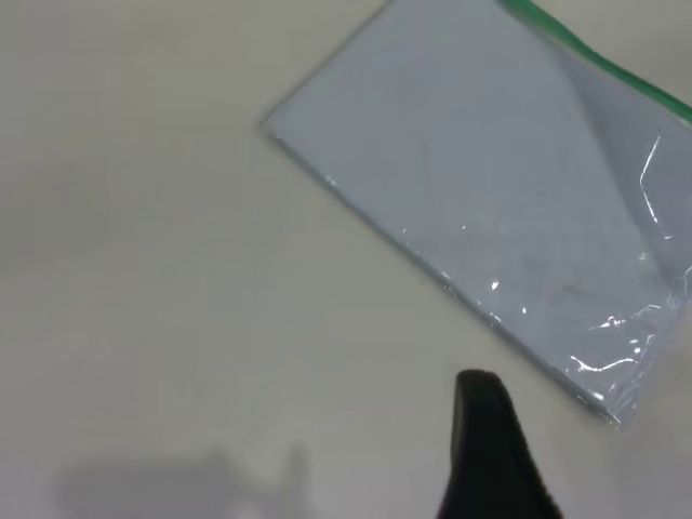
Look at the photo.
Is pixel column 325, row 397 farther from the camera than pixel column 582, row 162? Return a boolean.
False
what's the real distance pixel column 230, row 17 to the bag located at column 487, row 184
21.8 centimeters.
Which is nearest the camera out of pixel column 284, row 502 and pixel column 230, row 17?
Pixel column 284, row 502.
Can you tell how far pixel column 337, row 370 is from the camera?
41.7 centimeters.
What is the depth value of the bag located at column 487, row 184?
47.6 centimeters.
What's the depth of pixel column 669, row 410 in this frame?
45.4 centimeters.
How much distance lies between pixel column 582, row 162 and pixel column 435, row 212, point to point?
12.6 centimeters.
